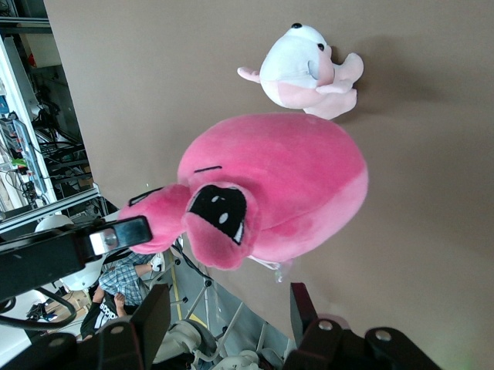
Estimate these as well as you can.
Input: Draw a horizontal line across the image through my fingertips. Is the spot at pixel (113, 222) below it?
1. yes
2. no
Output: 2
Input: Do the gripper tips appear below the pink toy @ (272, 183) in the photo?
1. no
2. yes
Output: 2
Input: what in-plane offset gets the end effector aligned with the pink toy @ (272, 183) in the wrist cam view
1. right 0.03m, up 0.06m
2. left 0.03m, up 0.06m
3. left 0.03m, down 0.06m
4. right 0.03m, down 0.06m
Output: 1
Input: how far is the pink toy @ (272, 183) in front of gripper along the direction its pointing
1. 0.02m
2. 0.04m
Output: 2
